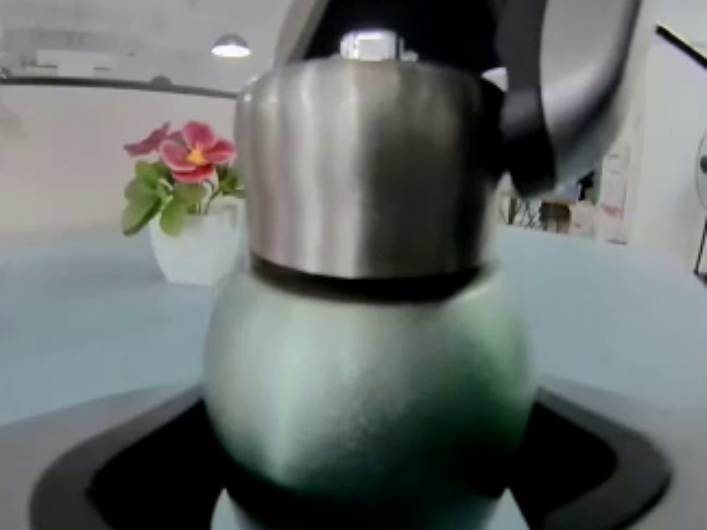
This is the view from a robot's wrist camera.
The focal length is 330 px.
The camera is separated from the lid by 65 millimetres.
Side to side, the width of the lid is about 59 millimetres.
